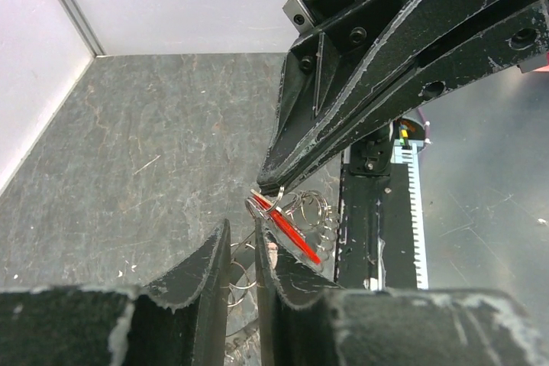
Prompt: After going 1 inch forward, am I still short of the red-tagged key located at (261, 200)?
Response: No

